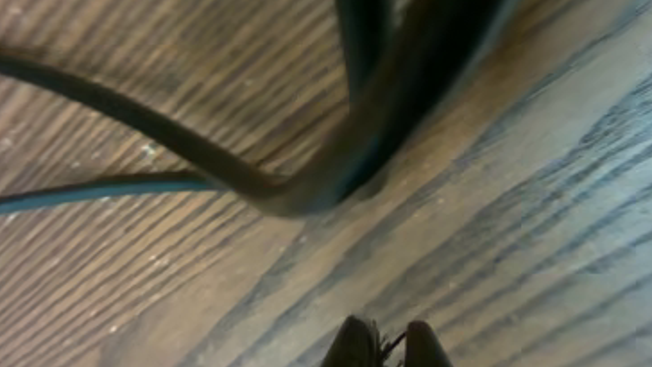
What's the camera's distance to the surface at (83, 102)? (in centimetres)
13
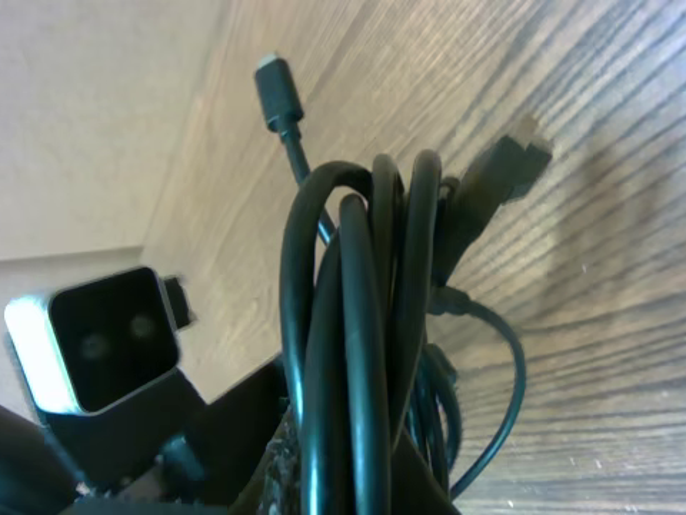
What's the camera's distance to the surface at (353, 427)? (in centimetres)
6
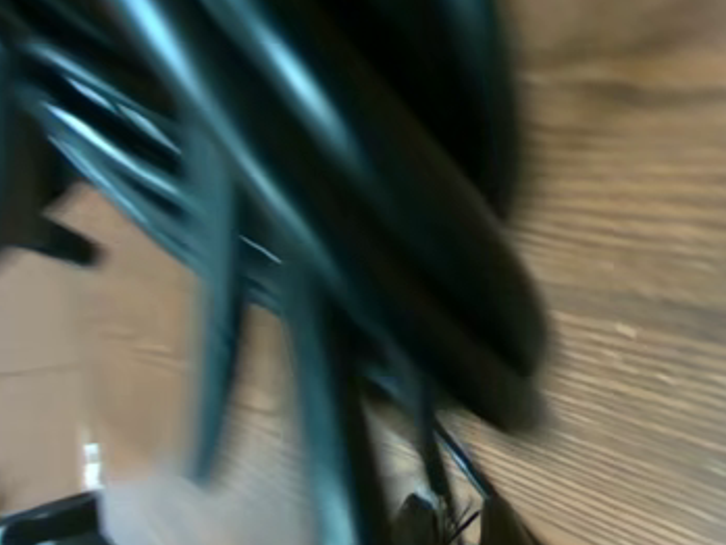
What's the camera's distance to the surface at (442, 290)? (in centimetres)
7
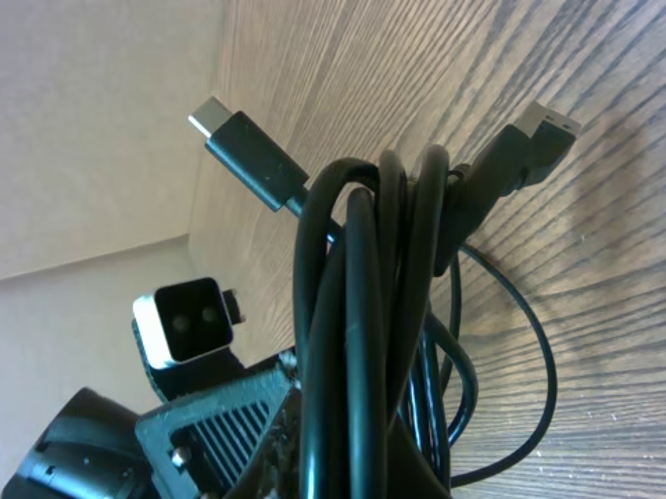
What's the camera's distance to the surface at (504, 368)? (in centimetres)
26
